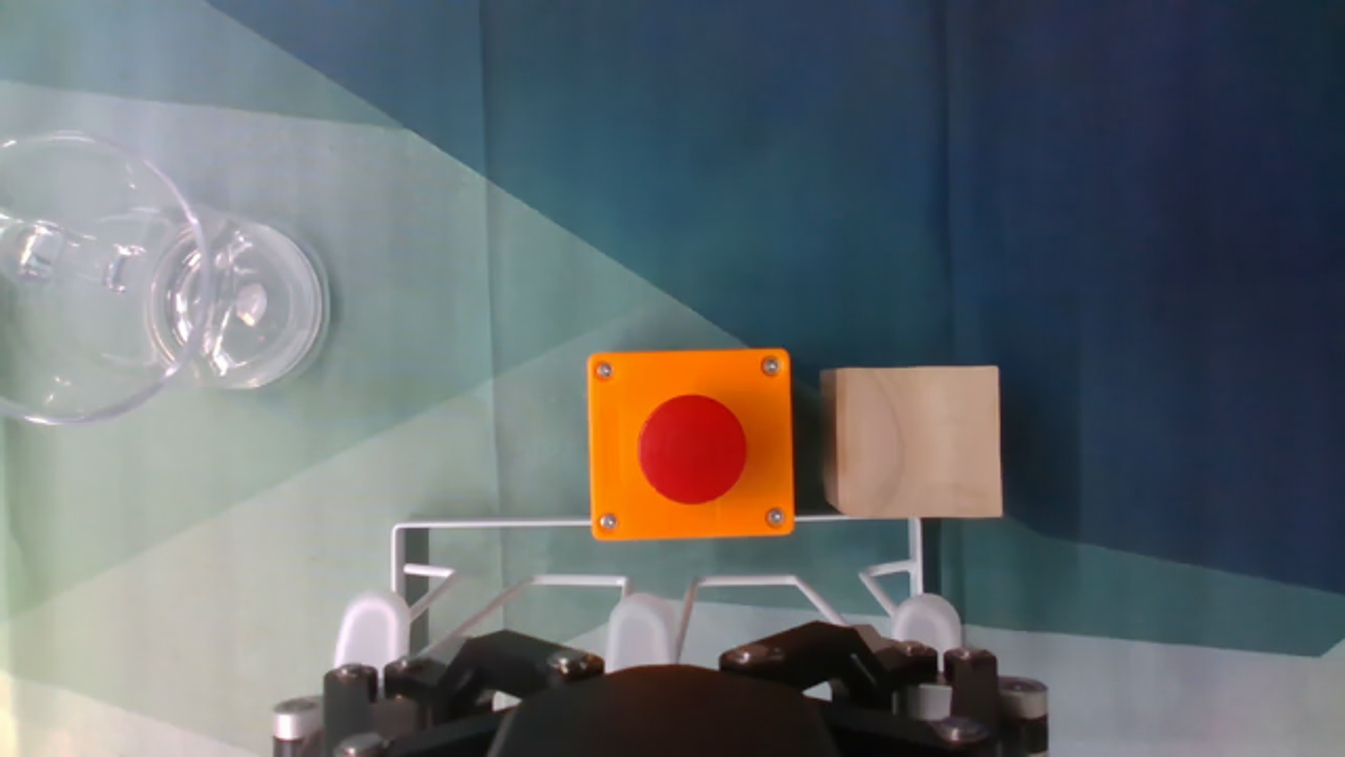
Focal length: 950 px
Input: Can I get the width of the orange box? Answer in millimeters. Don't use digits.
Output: Seventy-six millimetres
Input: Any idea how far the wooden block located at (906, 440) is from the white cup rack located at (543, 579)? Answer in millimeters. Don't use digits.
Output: One hundred seventy-two millimetres
